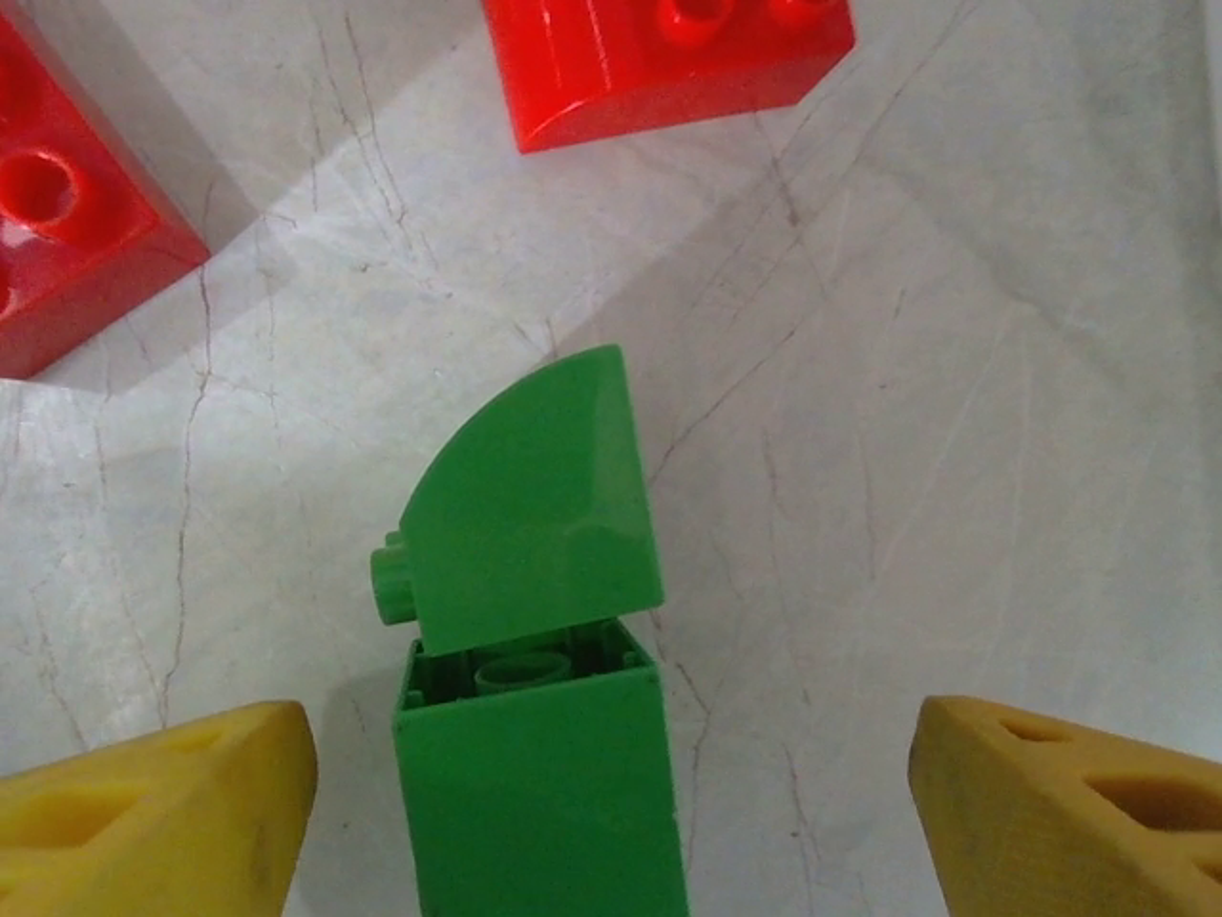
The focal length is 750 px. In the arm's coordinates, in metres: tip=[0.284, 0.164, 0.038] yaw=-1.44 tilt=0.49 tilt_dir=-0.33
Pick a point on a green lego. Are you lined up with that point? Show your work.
Green lego: pixel (535, 631)
Spot straight below the gripper: (614, 744)
Gap right in the image ≈ -0.010 m
Gap up in the image ≈ 0.015 m
Image right, in the arm's axes = (cos(yaw), sin(yaw)) = (cos(-1.44), sin(-1.44)) = (0.130, -0.991)
Image up, in the arm's axes = (-sin(yaw), cos(yaw)) = (0.991, 0.130)
Move = gap right * image right + gap up * image up = -0.010 * (0.130, -0.991) + 0.015 * (0.991, 0.130) = (0.014, 0.012) m
Goal = tip + move = (0.284, 0.164) + (0.014, 0.012) = (0.298, 0.176) m
Length of the move = sqrt(0.014^2 + 0.012^2) = 0.018 m
Lined up (within 0.02 m)? 0.018 < 0.02, so yes
